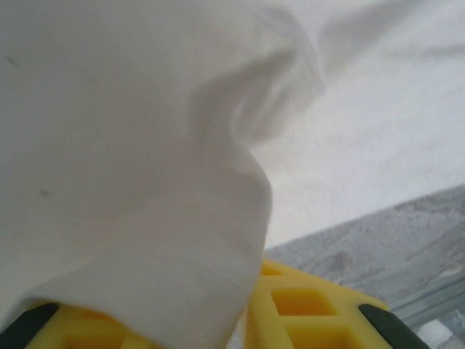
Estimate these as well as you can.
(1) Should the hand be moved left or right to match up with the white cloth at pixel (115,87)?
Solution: left
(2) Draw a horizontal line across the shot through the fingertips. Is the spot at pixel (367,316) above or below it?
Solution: below
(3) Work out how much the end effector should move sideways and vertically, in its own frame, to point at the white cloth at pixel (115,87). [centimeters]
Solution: left by 2.4; up by 5.0
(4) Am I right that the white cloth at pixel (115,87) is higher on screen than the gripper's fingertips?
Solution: yes
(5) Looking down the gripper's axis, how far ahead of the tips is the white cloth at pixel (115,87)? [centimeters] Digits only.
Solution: 1.2
